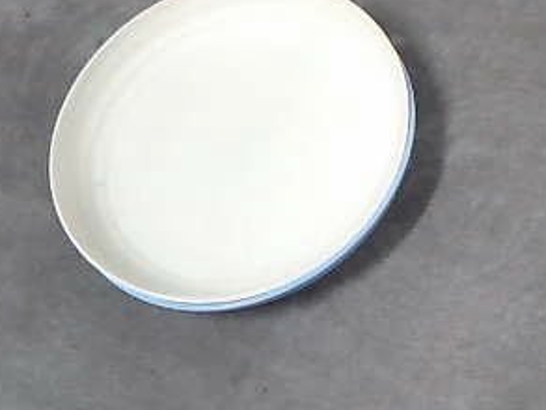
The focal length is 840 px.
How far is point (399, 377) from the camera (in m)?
0.401
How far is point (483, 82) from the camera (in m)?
0.458
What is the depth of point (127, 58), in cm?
50.8
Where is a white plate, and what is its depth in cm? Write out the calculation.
Pixel: (232, 138)
Edge pixels: (76, 247), (388, 39)
Size in pixels = √((388 − 76)² + (247 − 39)²) = 375 px
Physical size ≈ 20.1 cm
Distance from the camera = focal length × physical size / size in pixels = 840 × 20.1 / 375 = 45.0 cm
